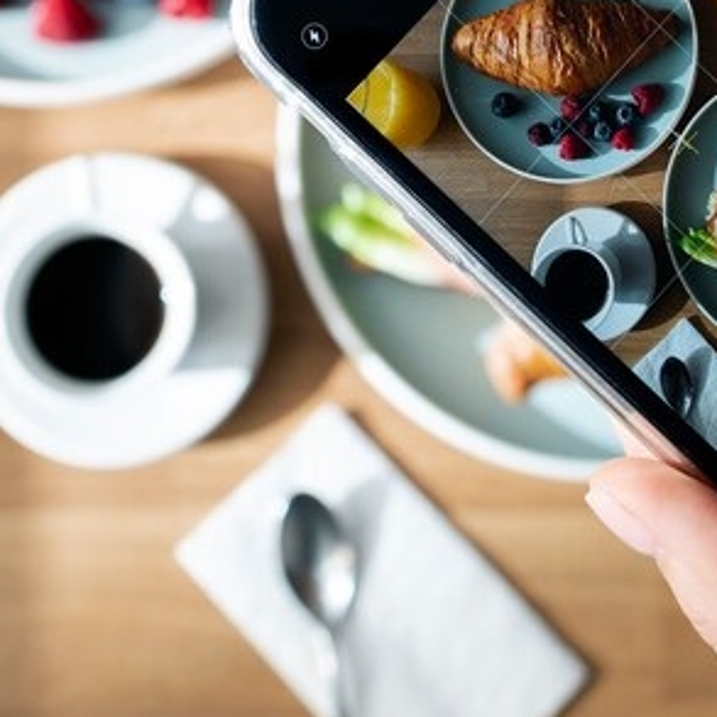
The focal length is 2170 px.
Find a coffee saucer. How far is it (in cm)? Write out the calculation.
Position in the image: (189, 287)
Endpoints: (13, 436), (216, 187)
Apparent span = sqrt((216 - 13)^2 + (436 - 187)^2) = 321 px
Physical span ≈ 10.1 cm
Depth = focal length * physical span / apparent span = 2170 * 10.1 / 321 = 68.3 cm
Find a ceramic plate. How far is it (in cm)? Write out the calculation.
Position in the image: (429, 336)
Endpoints: (277, 189), (581, 478)
Apparent span = sqrt((581 - 277)^2 + (478 - 189)^2) = 419 px
Physical span ≈ 13.3 cm
Depth = focal length * physical span / apparent span = 2170 * 13.3 / 419 = 68.9 cm
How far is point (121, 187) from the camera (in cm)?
69.4
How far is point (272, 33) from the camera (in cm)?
56.7
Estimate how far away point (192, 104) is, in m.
0.710
